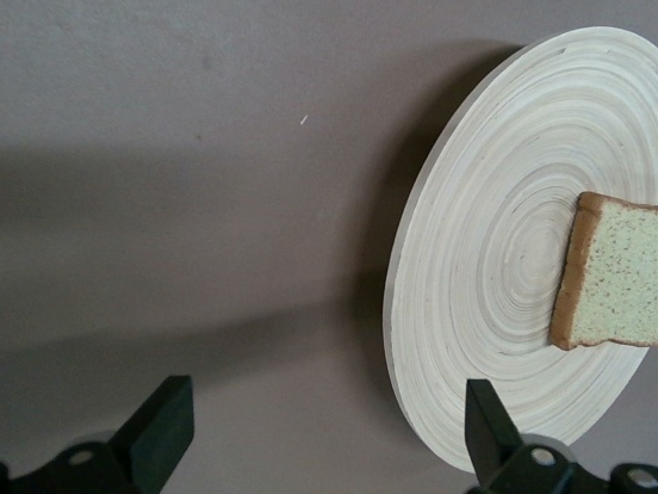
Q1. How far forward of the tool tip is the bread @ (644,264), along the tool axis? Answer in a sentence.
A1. The axial distance from the jaws to the bread @ (644,264) is 179 mm.

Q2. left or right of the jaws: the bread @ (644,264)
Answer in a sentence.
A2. From the hand's current position, the bread @ (644,264) is to the right.

